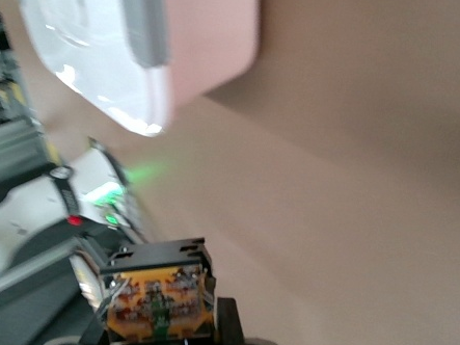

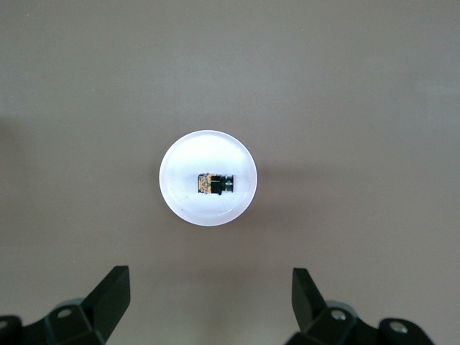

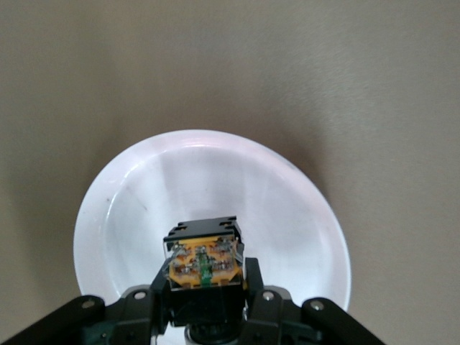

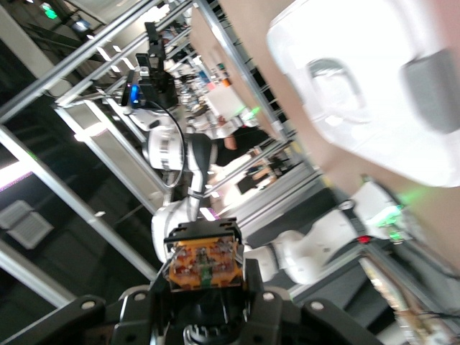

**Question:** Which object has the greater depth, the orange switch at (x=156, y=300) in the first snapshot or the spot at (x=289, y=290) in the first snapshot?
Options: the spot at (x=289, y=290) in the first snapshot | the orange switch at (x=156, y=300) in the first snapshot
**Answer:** the spot at (x=289, y=290) in the first snapshot

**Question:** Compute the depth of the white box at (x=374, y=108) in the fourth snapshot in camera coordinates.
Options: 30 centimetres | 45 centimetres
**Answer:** 30 centimetres

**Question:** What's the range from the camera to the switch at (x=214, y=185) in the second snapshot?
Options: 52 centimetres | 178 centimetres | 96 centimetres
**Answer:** 52 centimetres

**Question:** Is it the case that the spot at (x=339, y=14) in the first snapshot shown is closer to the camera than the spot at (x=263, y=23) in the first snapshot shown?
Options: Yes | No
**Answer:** Yes

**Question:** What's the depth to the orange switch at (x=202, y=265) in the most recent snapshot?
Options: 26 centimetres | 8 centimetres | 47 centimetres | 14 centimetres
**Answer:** 14 centimetres

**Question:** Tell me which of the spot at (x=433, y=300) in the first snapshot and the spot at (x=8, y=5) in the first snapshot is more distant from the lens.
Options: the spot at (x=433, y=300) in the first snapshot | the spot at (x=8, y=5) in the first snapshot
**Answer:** the spot at (x=8, y=5) in the first snapshot

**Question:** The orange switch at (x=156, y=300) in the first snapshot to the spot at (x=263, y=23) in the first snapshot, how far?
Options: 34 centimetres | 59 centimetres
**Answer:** 34 centimetres

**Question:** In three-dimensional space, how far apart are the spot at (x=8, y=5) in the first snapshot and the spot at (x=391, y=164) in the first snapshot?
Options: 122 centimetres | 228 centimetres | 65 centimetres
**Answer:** 122 centimetres

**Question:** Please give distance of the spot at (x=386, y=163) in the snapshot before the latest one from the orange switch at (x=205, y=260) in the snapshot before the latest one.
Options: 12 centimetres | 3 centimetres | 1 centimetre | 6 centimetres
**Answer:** 12 centimetres

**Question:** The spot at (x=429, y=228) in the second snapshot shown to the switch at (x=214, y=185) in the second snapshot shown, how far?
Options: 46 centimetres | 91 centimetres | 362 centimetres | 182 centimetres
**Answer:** 46 centimetres

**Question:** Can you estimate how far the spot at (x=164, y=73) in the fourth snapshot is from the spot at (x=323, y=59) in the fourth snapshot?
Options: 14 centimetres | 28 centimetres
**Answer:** 28 centimetres

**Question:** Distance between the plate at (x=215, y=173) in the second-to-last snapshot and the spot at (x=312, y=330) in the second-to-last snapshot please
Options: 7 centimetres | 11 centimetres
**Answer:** 11 centimetres

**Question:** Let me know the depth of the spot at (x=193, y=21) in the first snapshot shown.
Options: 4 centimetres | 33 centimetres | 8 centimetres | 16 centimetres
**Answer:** 33 centimetres

